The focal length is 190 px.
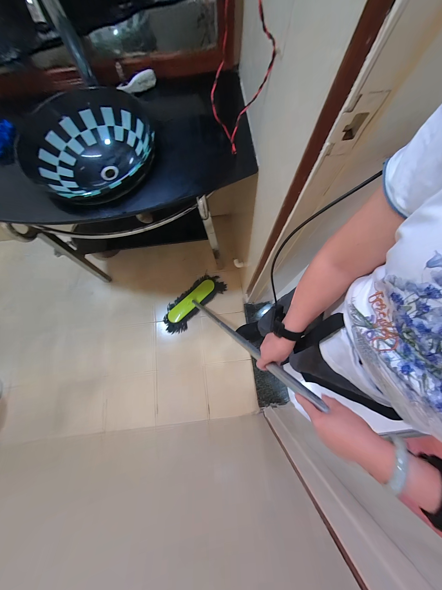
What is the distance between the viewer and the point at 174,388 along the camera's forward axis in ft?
3.965

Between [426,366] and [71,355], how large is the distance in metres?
1.510

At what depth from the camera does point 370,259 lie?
0.279 metres

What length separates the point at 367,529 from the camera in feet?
1.198

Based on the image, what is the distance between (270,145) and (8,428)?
1.929m

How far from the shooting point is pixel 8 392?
1.163m

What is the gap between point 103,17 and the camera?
520 mm

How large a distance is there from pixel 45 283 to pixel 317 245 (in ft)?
5.322

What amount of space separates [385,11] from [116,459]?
1.512m

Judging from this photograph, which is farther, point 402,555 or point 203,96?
point 203,96

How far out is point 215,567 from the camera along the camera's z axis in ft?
1.618

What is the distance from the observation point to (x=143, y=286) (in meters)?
1.259

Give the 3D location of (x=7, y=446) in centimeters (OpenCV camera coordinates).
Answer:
(-122.8, 86.9, 108.7)

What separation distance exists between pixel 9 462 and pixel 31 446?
0.442ft

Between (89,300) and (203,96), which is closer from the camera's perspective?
(203,96)

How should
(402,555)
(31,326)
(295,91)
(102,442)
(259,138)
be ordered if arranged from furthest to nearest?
(31,326)
(102,442)
(259,138)
(295,91)
(402,555)

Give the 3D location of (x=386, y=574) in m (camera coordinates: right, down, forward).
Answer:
(0.256, 0.432, 0.293)

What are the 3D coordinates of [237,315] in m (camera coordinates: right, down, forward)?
(0.112, 0.140, 1.265)

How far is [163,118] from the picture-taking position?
0.714 m

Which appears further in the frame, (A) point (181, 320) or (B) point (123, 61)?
(A) point (181, 320)

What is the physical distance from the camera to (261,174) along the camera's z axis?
0.605 m

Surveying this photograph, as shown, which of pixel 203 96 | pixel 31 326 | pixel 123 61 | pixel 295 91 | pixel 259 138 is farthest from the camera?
pixel 31 326

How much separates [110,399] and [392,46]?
1534 mm
